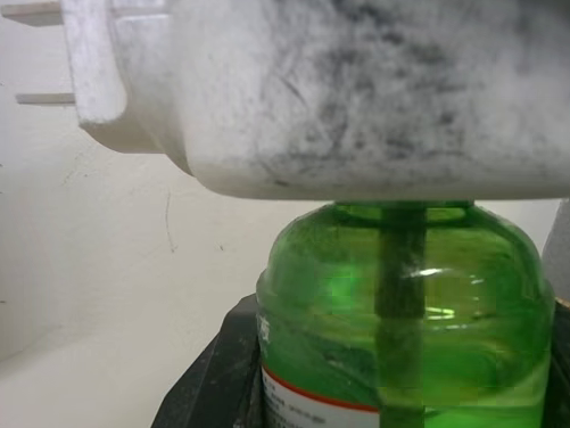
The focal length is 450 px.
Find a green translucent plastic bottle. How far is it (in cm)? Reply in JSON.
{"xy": [432, 351], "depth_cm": 5.8}
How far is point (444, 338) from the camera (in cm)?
5.8
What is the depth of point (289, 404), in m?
0.063
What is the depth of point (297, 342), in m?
0.061
